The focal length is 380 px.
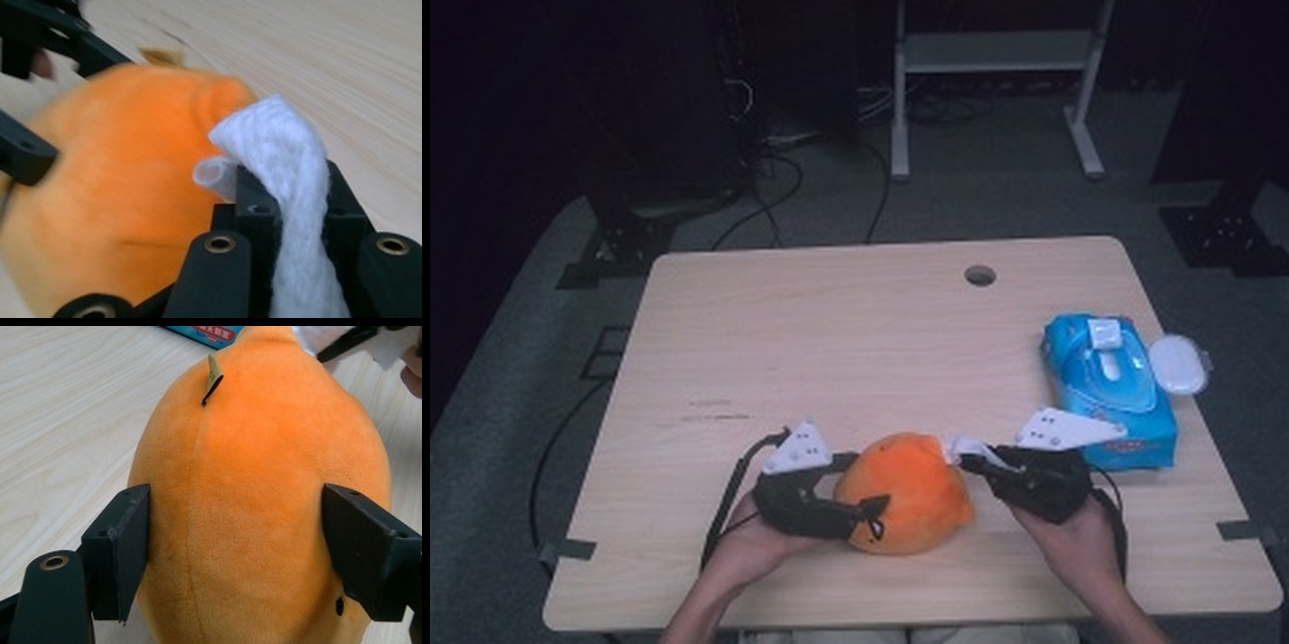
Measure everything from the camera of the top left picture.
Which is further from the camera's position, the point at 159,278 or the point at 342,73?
the point at 342,73

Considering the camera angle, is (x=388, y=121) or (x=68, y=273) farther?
(x=388, y=121)

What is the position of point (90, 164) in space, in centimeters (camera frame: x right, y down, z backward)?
(-3.6, 0.2, -11.7)

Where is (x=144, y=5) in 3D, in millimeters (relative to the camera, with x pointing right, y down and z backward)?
(-79, -183, -462)

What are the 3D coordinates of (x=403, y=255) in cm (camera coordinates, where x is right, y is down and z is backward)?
(3.3, 1.7, -6.3)

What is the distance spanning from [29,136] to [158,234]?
0.209 feet

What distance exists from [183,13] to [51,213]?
0.357m

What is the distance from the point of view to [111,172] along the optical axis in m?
0.111

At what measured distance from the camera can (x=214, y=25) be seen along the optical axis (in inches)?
15.79

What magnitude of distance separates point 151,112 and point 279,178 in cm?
5.6

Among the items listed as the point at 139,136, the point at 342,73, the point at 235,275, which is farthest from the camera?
the point at 342,73

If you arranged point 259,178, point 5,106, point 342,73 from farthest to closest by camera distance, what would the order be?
point 5,106
point 342,73
point 259,178

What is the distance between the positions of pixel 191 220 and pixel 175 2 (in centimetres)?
40.6

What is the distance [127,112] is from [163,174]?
3.1 centimetres

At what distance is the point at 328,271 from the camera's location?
0.072m

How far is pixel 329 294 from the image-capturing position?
6.9 centimetres

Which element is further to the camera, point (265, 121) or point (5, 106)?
point (5, 106)

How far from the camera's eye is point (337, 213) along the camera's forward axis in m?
0.077

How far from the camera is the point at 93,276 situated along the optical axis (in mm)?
101

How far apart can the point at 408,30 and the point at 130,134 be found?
1.075 feet

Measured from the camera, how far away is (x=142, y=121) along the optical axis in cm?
12.3

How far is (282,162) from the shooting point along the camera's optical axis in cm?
8.6

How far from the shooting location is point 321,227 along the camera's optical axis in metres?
0.077
